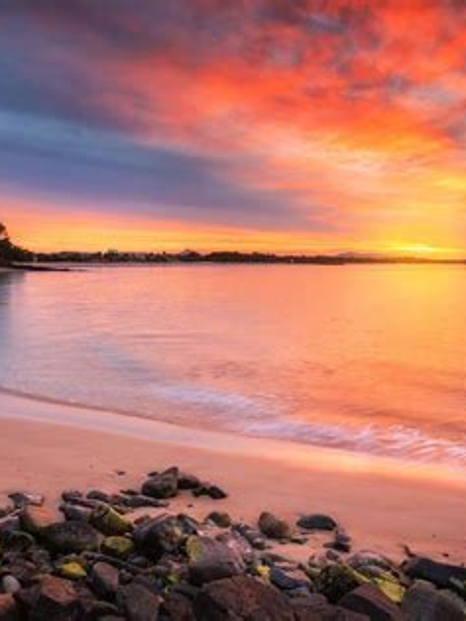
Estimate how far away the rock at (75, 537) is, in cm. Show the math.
Endpoints: (40, 537), (101, 535)
Actual size: about 39.1 cm
Size in the image = sqrt((101 - 40)^2 + (537 - 535)^2) = 61 px
Focal length: about 590 px
Distance from the camera = focal length * actual size / size in the image = 590 * 39.1 / 61 = 378.2 cm
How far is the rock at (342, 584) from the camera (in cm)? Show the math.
Endpoints: (317, 590), (351, 567)
Actual size: about 24.3 cm
Size in the image = sqrt((351 - 317)^2 + (590 - 567)^2) = 41 px
Distance from the camera = focal length * actual size / size in the image = 590 * 24.3 / 41 = 349.7 cm
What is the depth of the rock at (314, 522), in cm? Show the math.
Endpoints: (295, 522), (337, 524)
Actual size: about 32.4 cm
Size in the image = sqrt((337 - 295)^2 + (524 - 522)^2) = 42 px
Distance from the camera = focal length * actual size / size in the image = 590 * 32.4 / 42 = 455.1 cm
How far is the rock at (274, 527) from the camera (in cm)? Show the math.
Endpoints: (257, 517), (291, 537)
Actual size: about 28.6 cm
Size in the image = sqrt((291 - 257)^2 + (537 - 517)^2) = 39 px
Distance from the camera = focal length * actual size / size in the image = 590 * 28.6 / 39 = 432.7 cm
